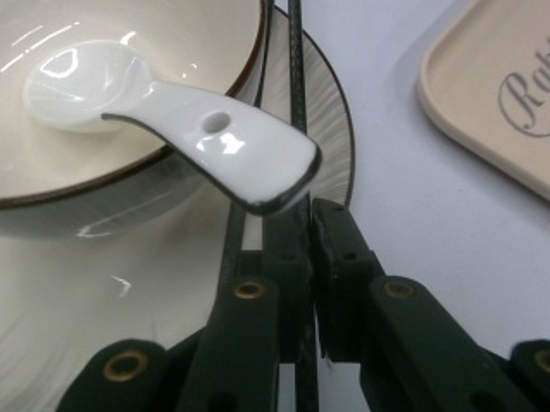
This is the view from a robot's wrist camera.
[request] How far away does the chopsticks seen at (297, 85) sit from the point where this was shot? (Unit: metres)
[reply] 0.150 metres
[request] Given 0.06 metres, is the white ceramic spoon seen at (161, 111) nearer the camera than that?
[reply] no
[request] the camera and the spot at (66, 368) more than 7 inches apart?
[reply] no
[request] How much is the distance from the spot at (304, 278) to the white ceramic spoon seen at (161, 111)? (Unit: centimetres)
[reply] 4.7 centimetres
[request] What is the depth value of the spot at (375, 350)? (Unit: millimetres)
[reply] 70 millimetres
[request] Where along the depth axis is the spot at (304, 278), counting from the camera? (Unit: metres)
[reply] 0.077 metres
